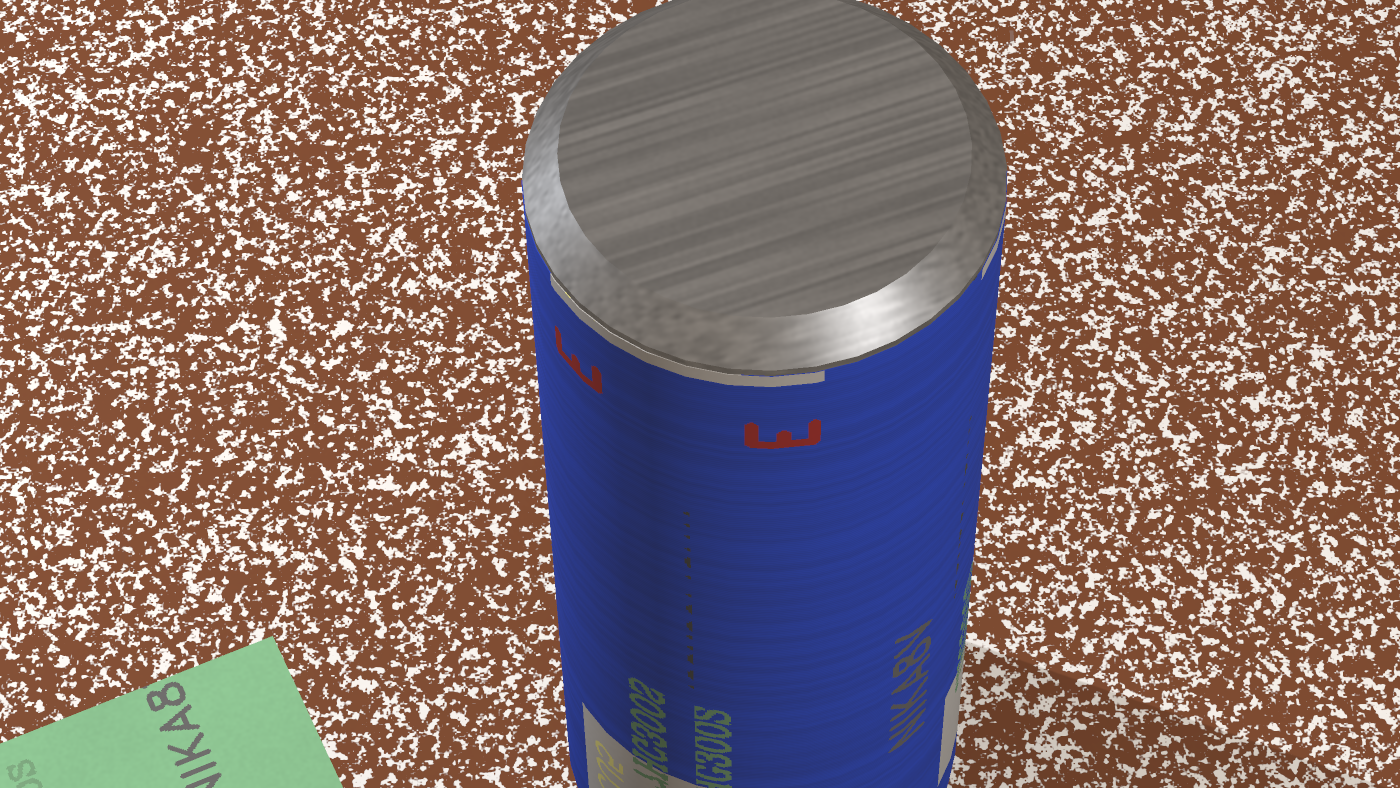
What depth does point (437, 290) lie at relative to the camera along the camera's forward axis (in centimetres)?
56.1

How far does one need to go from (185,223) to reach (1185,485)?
15.6 centimetres

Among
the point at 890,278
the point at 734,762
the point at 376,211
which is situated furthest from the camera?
the point at 376,211

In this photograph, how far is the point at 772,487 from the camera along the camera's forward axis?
413mm

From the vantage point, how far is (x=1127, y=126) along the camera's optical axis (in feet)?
1.892

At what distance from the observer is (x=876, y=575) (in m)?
0.435

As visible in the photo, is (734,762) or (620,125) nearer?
(620,125)

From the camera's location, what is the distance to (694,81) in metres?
0.411

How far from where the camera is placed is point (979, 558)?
53.3 centimetres

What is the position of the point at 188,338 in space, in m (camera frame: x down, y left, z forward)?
(-0.008, 0.076, 0.556)

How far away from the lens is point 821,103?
40.9 cm

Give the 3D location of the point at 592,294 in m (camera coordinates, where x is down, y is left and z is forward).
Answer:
(-0.011, 0.011, 0.398)

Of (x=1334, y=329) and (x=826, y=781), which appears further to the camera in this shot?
(x=1334, y=329)

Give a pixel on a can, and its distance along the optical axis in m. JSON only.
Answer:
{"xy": [763, 391], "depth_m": 0.397}

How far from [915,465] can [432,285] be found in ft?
0.515

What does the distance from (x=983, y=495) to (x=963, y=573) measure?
0.081 metres

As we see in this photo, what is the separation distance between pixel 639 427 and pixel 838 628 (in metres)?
0.045

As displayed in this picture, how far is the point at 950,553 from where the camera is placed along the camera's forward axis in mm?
447
